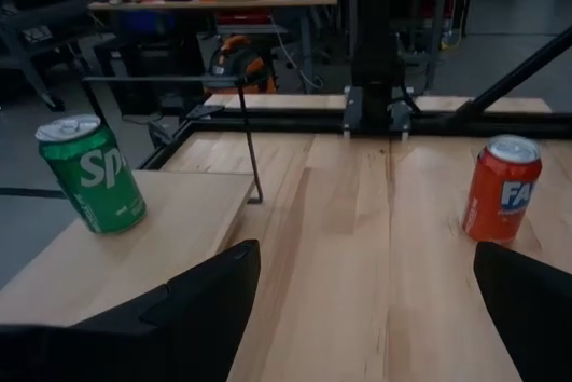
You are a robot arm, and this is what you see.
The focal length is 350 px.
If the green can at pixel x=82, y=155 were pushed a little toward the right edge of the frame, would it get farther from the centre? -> no
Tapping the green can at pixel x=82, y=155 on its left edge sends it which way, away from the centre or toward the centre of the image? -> toward the centre
